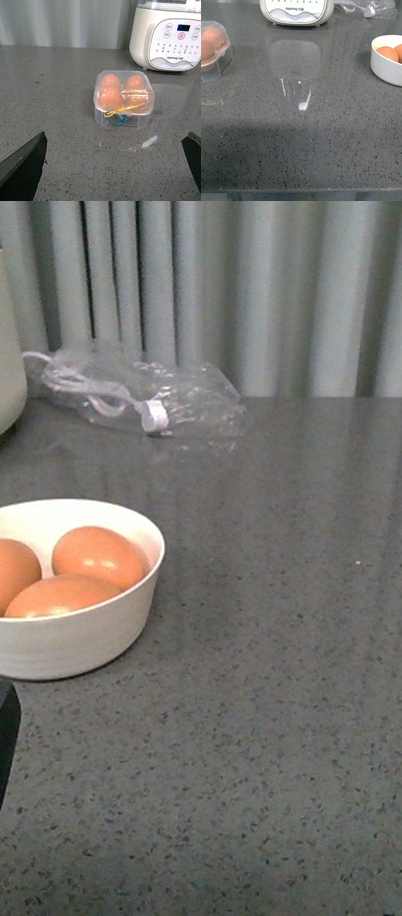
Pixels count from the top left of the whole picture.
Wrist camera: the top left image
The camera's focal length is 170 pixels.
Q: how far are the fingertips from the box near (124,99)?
0.166 metres
